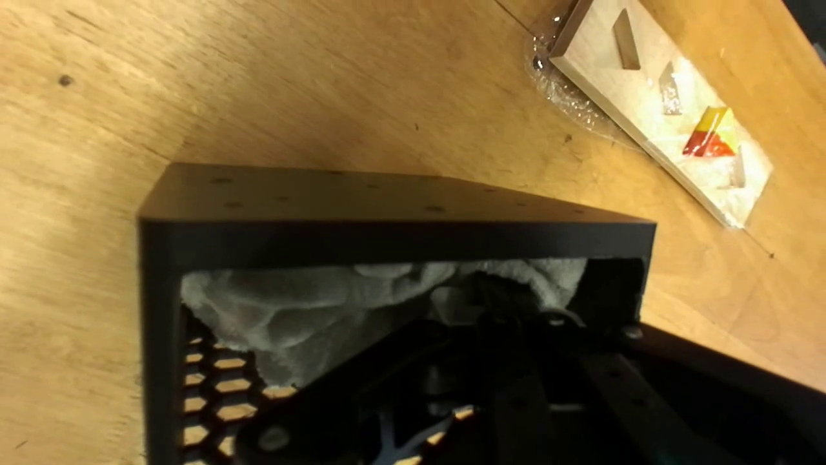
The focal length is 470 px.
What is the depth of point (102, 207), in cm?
19.6
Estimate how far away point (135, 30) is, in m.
0.188
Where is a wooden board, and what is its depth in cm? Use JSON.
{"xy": [615, 52], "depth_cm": 26.5}
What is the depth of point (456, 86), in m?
0.250
